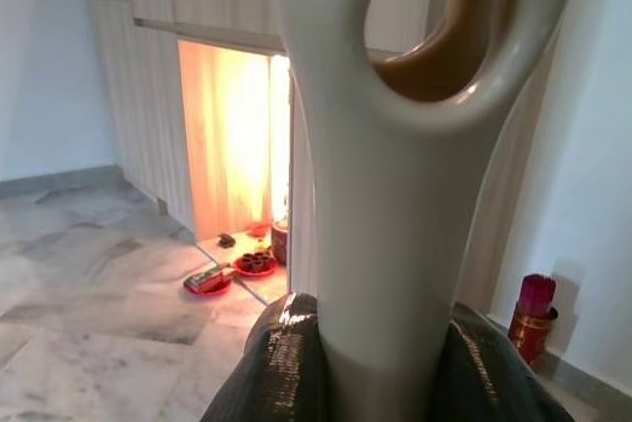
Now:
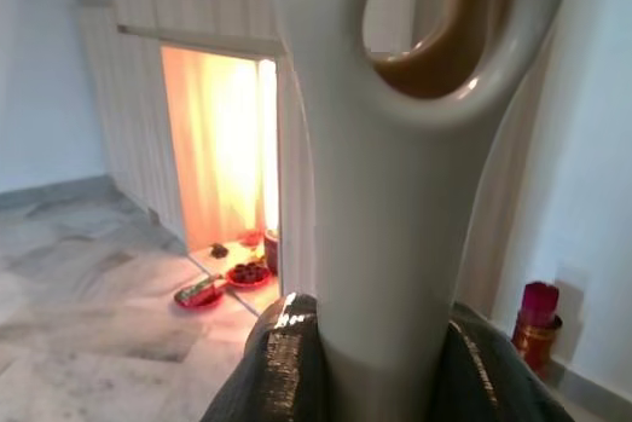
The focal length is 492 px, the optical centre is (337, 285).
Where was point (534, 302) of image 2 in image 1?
[532, 294]
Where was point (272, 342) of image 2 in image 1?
on the gripper
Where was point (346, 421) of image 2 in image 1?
on the gripper
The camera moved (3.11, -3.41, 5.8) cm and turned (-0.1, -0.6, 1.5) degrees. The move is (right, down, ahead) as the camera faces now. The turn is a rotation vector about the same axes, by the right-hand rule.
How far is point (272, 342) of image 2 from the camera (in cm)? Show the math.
Same point in image 1: it moves with the camera, so can't triangulate
Depth by eye ≈ 7.6 cm
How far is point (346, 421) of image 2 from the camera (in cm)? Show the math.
Same point in image 1: it moves with the camera, so can't triangulate
Depth by eye ≈ 8.3 cm
